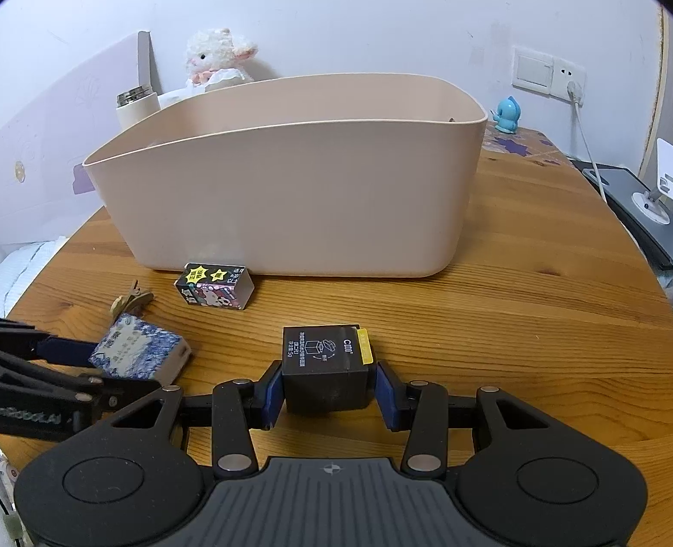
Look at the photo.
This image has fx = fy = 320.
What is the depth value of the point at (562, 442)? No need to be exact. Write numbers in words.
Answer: fifty-two millimetres
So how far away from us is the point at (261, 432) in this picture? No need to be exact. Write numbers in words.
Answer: one hundred fifty-four millimetres
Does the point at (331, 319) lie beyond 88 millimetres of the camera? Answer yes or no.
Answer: yes
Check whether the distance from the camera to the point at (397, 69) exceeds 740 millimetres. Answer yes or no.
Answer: no
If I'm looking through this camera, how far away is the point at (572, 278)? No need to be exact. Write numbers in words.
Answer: two hundred twenty-two millimetres
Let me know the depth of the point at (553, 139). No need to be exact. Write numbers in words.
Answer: five hundred forty-five millimetres
